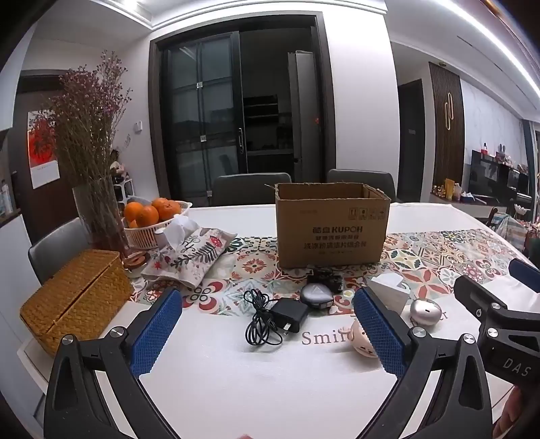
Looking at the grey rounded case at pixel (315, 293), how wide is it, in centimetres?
5.5 cm
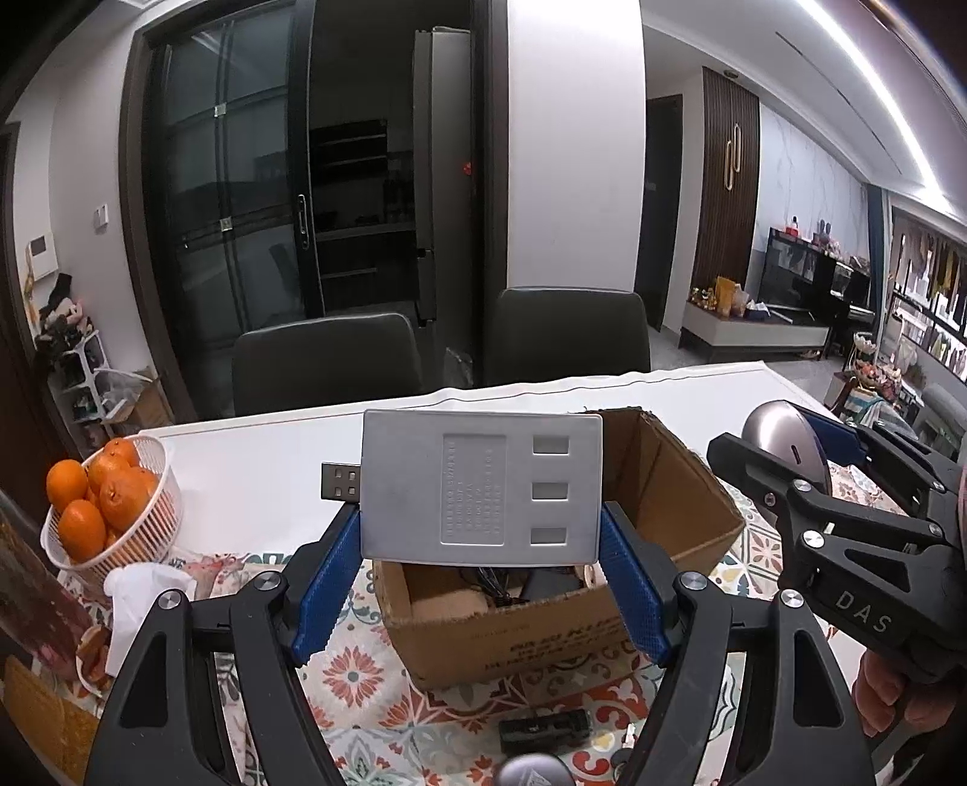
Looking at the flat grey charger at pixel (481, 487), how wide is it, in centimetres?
4.8 cm
